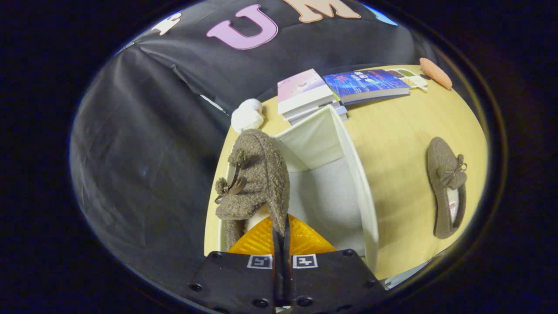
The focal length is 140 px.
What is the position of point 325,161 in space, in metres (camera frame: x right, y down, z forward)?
(0.093, -0.004, 0.301)

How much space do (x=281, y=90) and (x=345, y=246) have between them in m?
0.529

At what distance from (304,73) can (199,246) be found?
1.005m

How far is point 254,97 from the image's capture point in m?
0.735

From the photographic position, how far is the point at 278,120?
1.696 ft

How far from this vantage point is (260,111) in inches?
20.95

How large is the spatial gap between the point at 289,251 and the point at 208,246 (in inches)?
22.04

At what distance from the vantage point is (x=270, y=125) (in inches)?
20.68

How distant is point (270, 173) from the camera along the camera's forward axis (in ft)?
0.434

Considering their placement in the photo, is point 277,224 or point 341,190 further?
point 341,190

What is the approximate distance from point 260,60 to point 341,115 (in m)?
0.532

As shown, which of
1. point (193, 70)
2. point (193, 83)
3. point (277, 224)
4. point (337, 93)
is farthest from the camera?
point (193, 83)

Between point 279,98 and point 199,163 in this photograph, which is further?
point 199,163

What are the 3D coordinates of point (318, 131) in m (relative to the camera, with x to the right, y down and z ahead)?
(0.054, -0.055, 0.208)

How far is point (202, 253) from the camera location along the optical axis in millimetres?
505

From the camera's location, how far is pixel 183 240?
0.455 meters

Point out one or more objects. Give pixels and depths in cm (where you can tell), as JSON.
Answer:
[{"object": "box", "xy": [349, 174]}, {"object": "brown fuzzy shoe", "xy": [257, 174], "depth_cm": 13.5}]

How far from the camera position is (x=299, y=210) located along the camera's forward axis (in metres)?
0.306
